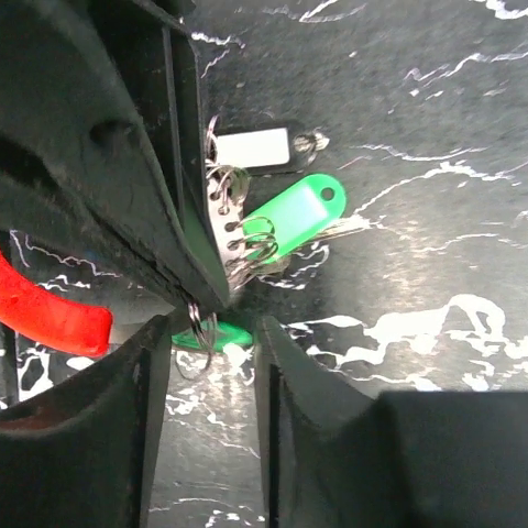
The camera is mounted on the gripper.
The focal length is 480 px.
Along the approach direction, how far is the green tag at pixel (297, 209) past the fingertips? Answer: 5.0 cm.
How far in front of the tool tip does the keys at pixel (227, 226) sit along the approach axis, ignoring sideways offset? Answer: 4.0 cm.
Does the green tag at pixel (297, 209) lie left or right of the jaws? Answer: Right.
